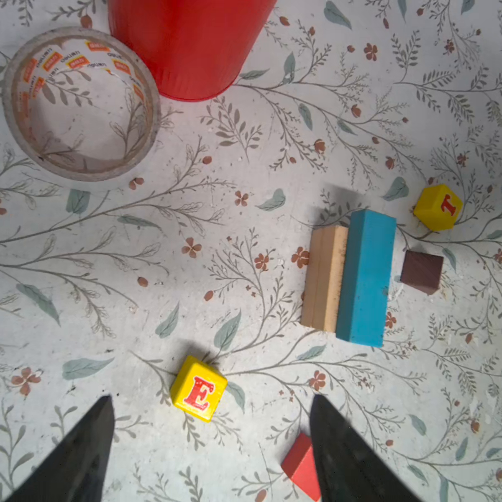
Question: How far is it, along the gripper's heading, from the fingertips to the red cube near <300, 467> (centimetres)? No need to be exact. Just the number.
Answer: 6

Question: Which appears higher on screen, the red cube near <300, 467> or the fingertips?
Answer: the fingertips

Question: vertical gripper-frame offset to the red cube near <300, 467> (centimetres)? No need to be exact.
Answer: down 14

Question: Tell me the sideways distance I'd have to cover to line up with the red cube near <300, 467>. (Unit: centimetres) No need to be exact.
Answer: right 7

